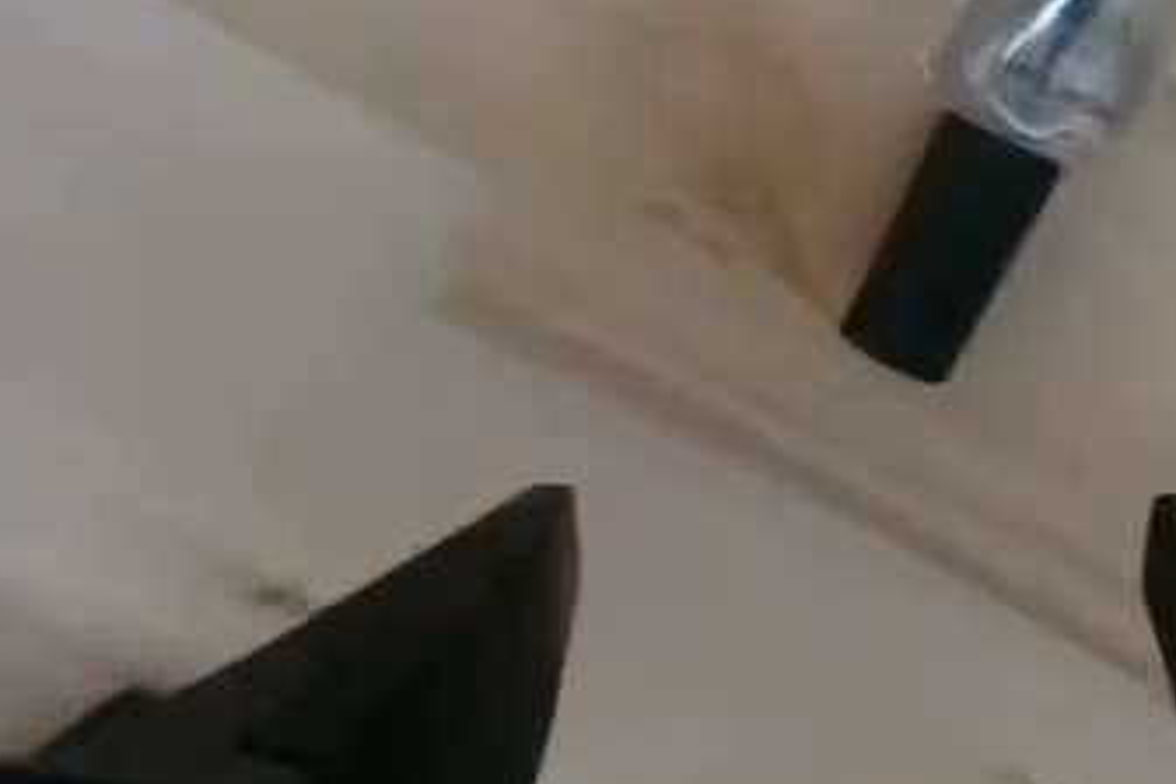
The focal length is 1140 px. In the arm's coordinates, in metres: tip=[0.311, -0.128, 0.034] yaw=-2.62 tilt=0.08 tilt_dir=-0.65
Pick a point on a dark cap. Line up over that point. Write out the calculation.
Dark cap: at (953, 253)
Where the gripper would land: (842, 367)
Offset right in the picture ≈ 0.013 m
Offset up in the picture ≈ 0.018 m
Picture right, in the arm's axes = (cos(yaw), sin(yaw)) = (cos(-2.62), sin(-2.62)) = (-0.867, -0.498)
Picture up, in the arm's axes = (-sin(yaw), cos(yaw)) = (0.498, -0.867)
Move = offset right × picture right + offset up × picture up = 0.013 × (-0.867, -0.498) + 0.018 × (0.498, -0.867) = (-0.002, -0.022) m
Target = tip + move = (0.311, -0.128) + (-0.002, -0.022) = (0.309, -0.150) m
Distance to move = √((-0.002)² + (-0.022)²) = 0.022 m
Lined up before the move (within 0.02 m)? 0.022 ≥ 0.02, so no
